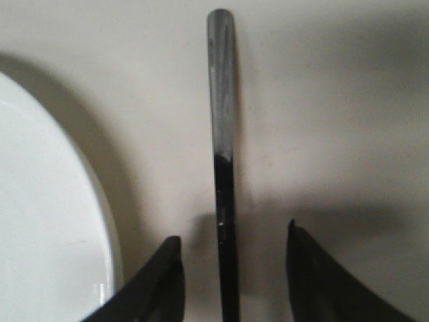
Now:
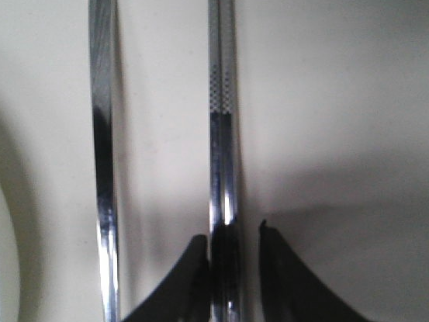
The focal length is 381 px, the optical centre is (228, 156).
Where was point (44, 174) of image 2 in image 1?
[150, 191]
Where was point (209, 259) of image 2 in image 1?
on the gripper
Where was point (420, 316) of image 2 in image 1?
out of view
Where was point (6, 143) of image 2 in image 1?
[111, 161]
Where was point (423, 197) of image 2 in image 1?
out of view
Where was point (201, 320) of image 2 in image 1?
on the gripper
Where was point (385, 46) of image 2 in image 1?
out of view
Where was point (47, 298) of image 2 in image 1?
out of view
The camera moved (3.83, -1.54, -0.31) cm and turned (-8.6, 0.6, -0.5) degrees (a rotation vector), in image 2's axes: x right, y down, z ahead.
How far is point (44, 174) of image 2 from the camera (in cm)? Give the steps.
Match in image 1: (150, 191)
Lens distortion: small
Corrected for the turn = (150, 191) rotated by (8.6, -0.6, 0.5) degrees = (146, 133)
Shift in x = 146 - 44 = 102 px
Pixels from centre = 146 - 228 = -82 px
Depth = (focal length * move right - pixels from centre * move ahead) / shift = (381 * 3.83 - (-82) * (-0.31)) / 102 = (1459.23 - 25.42) / 102 = 1433.81 / 102 = 14.1 cm
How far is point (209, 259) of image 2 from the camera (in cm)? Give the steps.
Match in image 1: it moves with the camera, so can't triangulate
Depth: about 9.6 cm
